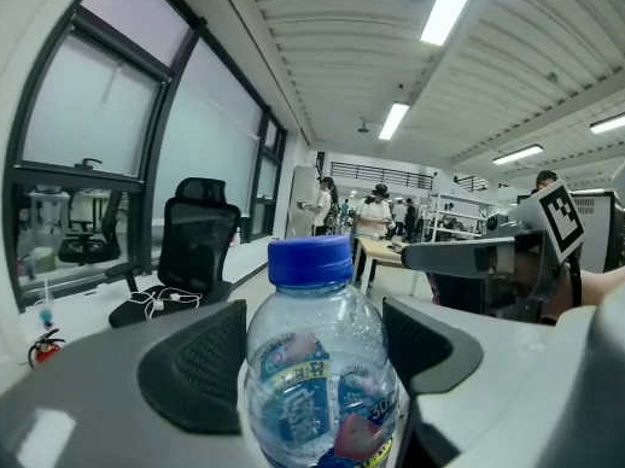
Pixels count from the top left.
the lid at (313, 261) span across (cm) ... 1.8
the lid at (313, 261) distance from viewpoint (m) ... 0.068
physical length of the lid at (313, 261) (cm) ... 3.4
